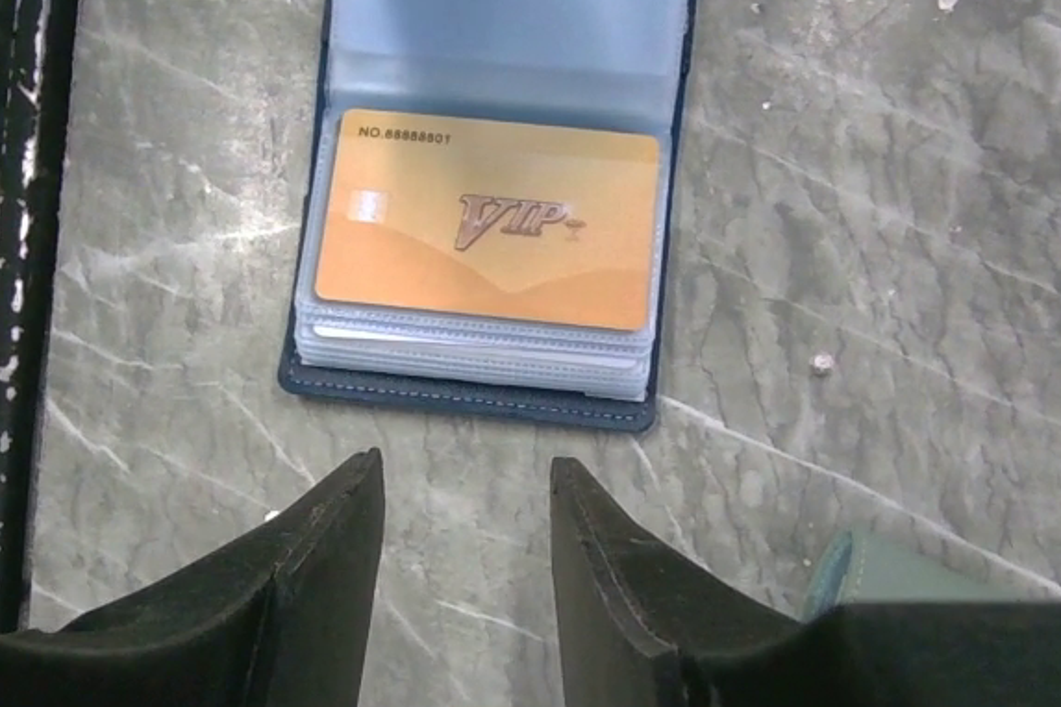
the orange VIP card real-world length: 8.6 centimetres
width across the orange VIP card: 5.2 centimetres
estimated 3D distance, the navy blue folding card holder at 528,28 to the orange VIP card at 491,221: 5.4 centimetres
